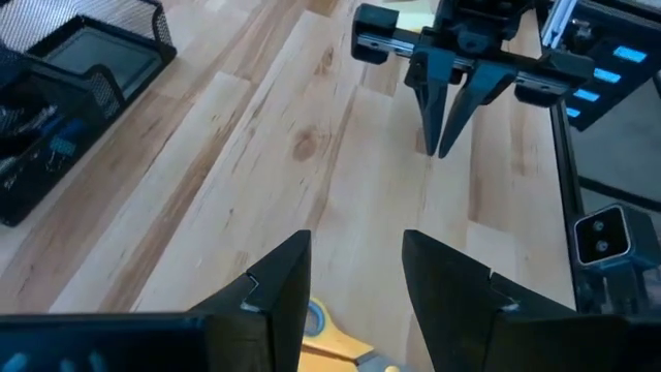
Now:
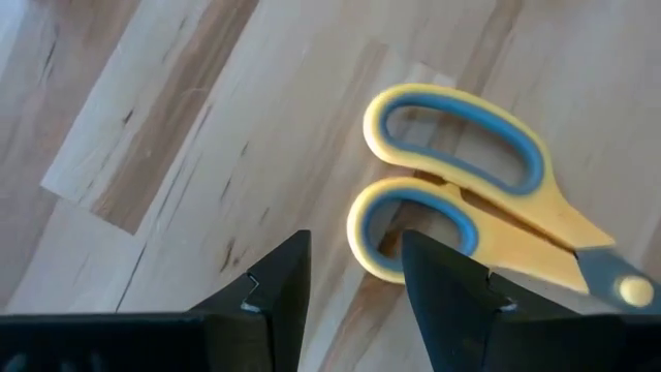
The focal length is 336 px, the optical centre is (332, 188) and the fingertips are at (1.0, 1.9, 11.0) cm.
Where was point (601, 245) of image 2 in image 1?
[367, 352]
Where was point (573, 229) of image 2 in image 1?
[348, 347]
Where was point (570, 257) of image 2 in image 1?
[352, 365]
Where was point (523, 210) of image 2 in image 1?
[317, 343]
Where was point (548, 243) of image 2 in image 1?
[339, 359]
